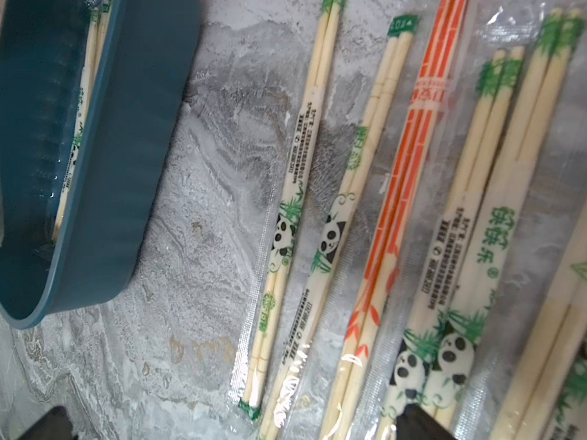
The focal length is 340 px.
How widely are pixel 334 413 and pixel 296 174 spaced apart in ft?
0.34

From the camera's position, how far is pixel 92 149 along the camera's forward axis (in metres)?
0.17

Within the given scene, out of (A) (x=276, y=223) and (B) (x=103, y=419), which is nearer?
(A) (x=276, y=223)

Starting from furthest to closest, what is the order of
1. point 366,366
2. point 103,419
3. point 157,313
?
point 103,419 → point 157,313 → point 366,366

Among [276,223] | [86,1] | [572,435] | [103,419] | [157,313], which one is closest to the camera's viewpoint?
[572,435]

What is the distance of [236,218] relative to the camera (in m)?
0.19

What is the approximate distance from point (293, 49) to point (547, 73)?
10.6cm

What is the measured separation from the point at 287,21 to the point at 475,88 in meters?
0.10

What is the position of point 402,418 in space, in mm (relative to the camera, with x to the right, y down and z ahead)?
(30, 53, 102)

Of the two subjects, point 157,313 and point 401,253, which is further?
point 157,313

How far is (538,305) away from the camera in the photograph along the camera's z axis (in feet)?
0.42

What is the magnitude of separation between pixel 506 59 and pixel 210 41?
156 mm

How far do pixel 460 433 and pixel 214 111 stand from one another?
0.615ft

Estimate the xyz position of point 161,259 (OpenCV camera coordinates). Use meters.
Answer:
(-0.089, 0.025, 0.218)

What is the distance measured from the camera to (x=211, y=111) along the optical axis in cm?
20.7

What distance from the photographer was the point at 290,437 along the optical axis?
0.545ft

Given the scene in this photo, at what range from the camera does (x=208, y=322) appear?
19.5 cm

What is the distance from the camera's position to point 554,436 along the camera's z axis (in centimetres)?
12.1

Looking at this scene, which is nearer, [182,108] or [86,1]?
[182,108]

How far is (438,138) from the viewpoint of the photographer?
0.15 meters

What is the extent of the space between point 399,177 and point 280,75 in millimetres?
83

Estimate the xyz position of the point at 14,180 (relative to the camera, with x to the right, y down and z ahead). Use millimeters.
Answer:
(-237, -32, 258)

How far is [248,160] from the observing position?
191 mm
